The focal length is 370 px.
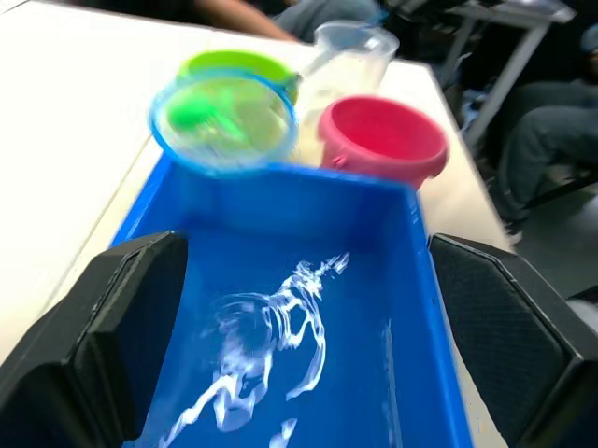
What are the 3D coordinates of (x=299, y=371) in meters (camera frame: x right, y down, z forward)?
(0.001, 0.089, 0.225)

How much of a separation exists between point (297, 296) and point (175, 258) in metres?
0.178

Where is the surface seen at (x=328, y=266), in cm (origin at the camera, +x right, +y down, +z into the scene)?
(2.3, 3.1, 28.2)

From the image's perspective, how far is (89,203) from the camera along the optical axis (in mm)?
306

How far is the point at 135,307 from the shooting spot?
6.4 centimetres

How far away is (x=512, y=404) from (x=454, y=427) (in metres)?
0.110

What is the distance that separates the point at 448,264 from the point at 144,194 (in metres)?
0.191

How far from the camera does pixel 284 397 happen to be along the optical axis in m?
0.215

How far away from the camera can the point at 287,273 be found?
0.894 feet

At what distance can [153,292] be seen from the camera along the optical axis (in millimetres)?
73

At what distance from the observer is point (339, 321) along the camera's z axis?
249 mm

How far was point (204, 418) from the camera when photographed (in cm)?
20.1

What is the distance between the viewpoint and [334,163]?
278mm

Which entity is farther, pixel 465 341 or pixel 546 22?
pixel 546 22

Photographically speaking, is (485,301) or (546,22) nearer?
(485,301)

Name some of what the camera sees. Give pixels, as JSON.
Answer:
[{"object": "clear cup", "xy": [350, 57]}]
